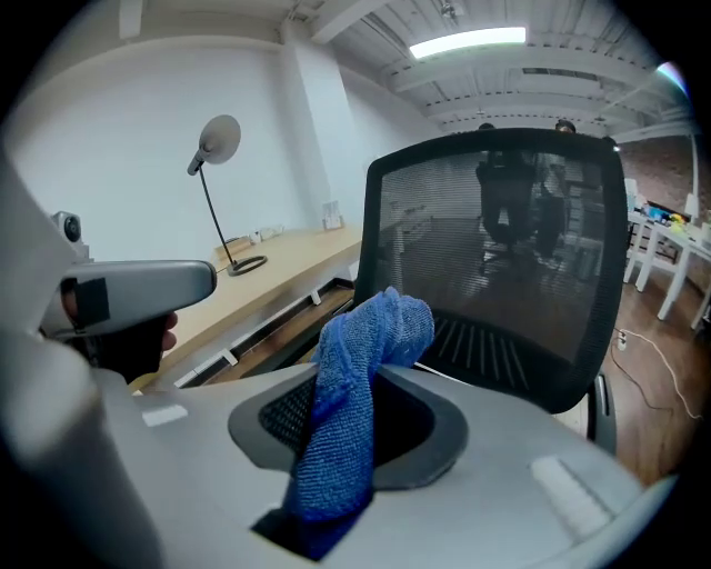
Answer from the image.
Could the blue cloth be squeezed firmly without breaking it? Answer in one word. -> Yes
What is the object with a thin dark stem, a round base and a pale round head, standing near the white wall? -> It is a desk lamp.
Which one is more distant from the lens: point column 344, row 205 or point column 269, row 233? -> Point column 344, row 205.
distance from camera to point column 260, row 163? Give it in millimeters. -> 1058 mm.
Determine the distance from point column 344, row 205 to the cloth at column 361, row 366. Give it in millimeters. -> 1537 mm.
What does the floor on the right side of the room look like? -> It is a brown floor that looks like wood.
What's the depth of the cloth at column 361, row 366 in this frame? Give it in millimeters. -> 86 mm.
